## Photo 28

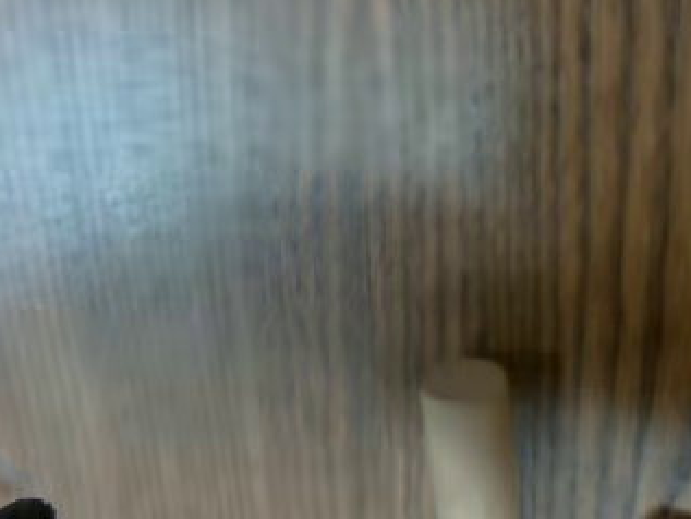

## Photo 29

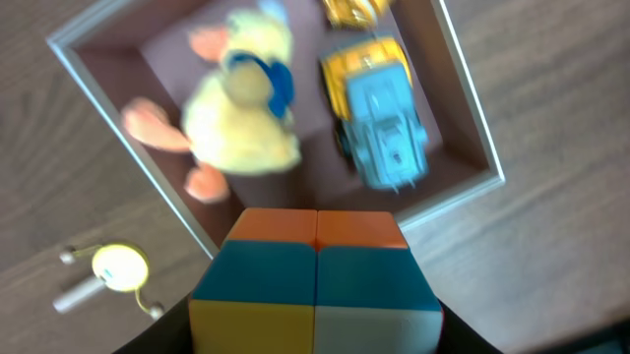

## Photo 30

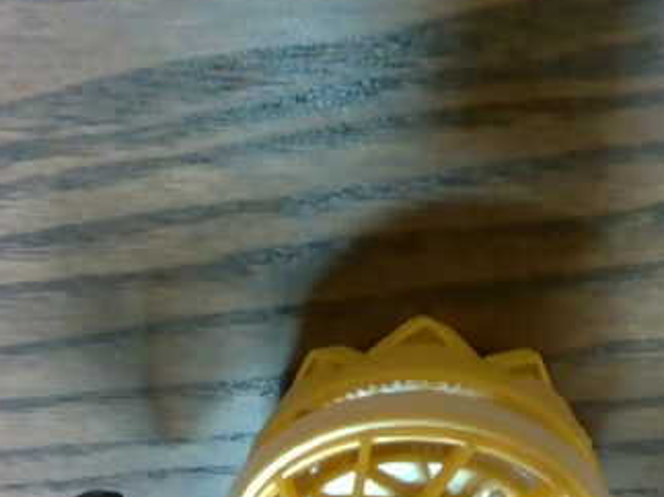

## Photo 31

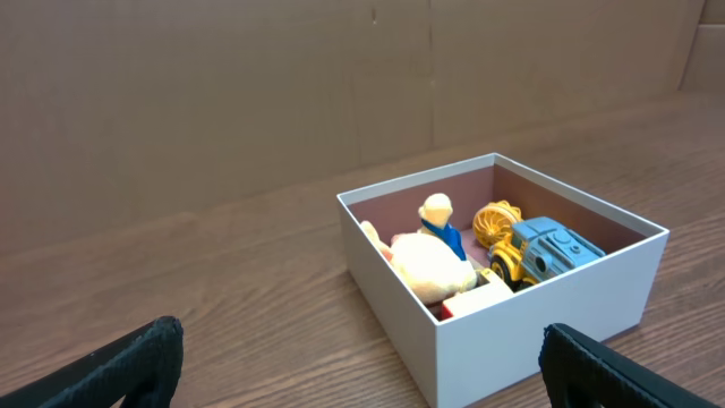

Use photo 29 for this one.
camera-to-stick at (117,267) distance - 31 centimeters.
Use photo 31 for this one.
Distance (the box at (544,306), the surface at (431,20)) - 51 centimeters.
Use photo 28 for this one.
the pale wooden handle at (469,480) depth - 12 centimeters.
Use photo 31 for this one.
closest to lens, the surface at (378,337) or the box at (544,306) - The box at (544,306).
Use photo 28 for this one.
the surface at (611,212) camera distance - 12 centimeters.
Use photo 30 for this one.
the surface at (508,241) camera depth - 9 centimeters.
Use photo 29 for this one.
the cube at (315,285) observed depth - 7 centimeters.
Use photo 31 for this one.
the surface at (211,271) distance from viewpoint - 43 centimeters.
